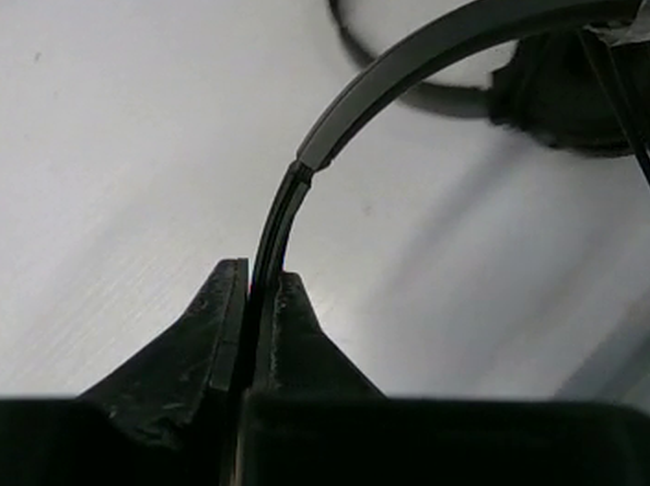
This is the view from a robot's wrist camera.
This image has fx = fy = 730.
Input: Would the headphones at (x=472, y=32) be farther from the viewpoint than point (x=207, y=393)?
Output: Yes
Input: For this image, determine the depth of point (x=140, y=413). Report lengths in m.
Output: ~0.076 metres
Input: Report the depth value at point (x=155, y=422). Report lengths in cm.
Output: ~7.1 centimetres
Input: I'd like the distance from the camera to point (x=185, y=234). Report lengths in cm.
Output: ~32.7 centimetres
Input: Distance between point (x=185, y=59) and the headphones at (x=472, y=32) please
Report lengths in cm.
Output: ~24.2 centimetres
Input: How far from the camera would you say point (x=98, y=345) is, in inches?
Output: ~12.8 inches
